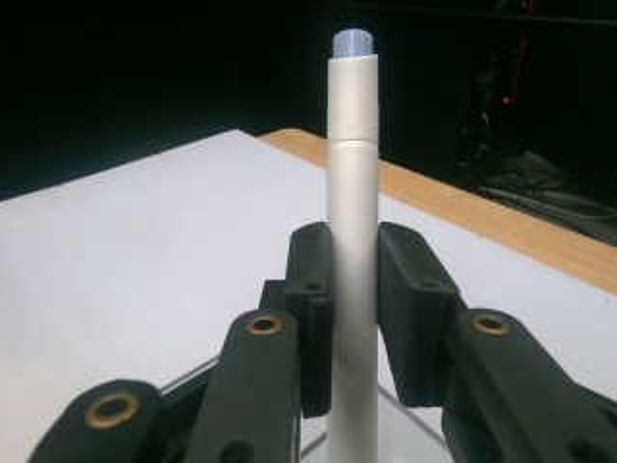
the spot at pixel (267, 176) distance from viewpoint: 49.9 centimeters
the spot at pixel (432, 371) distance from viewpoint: 7.2 centimeters
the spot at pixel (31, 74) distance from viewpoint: 59.9 centimeters
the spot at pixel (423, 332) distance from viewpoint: 6.9 centimeters
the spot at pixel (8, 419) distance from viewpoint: 23.7 centimeters
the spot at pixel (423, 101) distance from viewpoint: 166.3 centimeters
